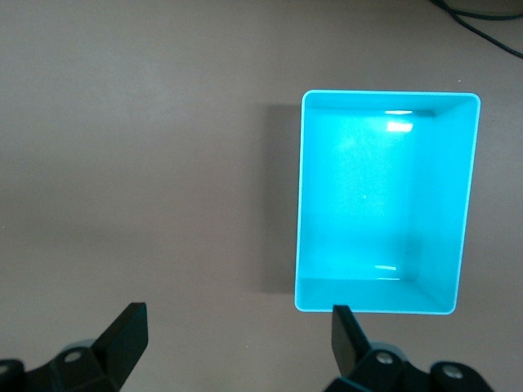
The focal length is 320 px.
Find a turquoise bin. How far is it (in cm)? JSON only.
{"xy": [300, 205], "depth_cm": 45.8}
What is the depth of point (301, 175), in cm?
45.3
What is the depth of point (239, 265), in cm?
57.2
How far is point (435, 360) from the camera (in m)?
0.59
